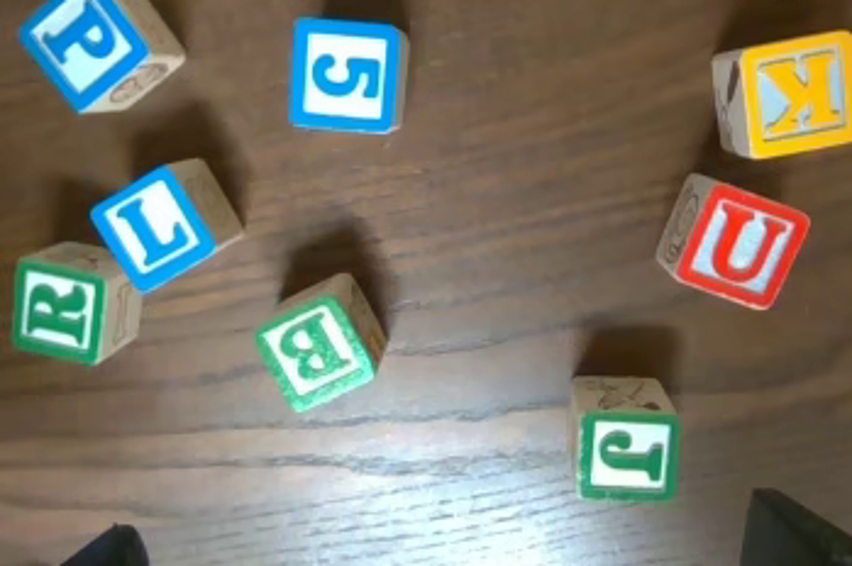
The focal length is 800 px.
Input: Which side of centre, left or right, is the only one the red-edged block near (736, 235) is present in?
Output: right
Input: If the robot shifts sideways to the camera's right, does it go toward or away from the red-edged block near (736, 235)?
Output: toward
